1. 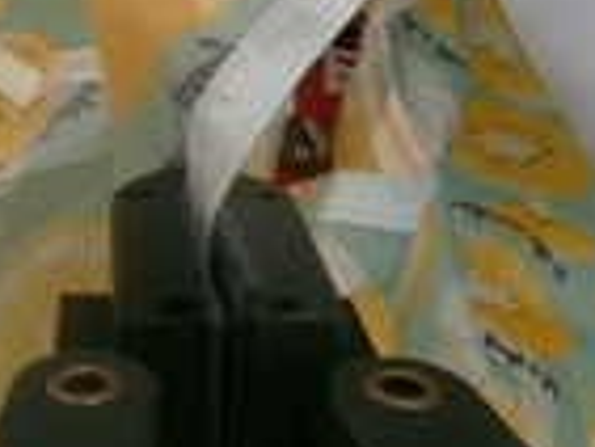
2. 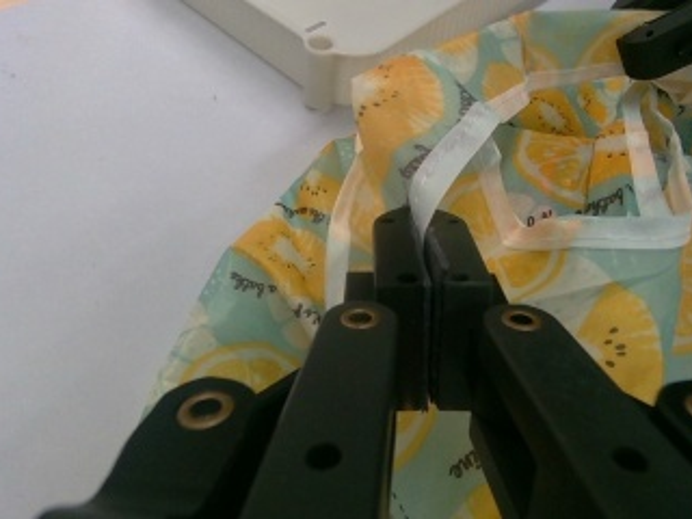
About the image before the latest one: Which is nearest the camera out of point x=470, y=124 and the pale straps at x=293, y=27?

the pale straps at x=293, y=27

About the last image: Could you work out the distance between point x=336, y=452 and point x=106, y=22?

~31.5 centimeters

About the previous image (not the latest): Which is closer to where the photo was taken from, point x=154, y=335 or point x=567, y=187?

point x=154, y=335

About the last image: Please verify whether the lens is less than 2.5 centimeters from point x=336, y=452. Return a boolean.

false

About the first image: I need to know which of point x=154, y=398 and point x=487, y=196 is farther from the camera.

point x=487, y=196

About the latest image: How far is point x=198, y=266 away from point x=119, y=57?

~14.7 centimeters

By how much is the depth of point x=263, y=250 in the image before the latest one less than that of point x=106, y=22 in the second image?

18.7 centimeters

